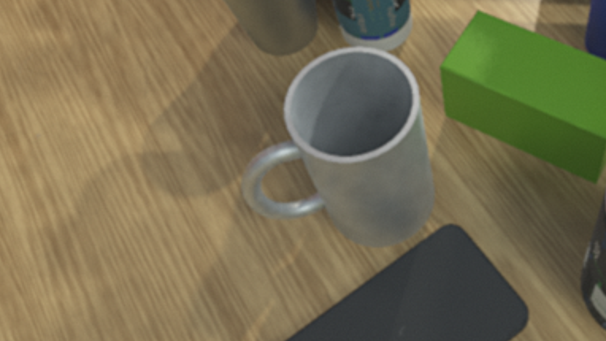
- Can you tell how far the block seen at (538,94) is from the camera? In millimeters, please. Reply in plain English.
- Roughly 405 millimeters from the viewpoint.
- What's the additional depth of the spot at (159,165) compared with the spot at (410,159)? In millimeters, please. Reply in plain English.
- The spot at (159,165) is 137 millimeters farther back.
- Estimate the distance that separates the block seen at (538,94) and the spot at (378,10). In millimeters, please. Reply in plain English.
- About 126 millimeters apart.
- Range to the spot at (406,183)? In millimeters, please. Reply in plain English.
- Roughly 391 millimeters from the viewpoint.
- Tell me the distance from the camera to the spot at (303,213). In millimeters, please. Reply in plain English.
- Somewhere near 440 millimeters.
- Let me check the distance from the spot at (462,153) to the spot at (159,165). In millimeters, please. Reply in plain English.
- approx 199 millimeters
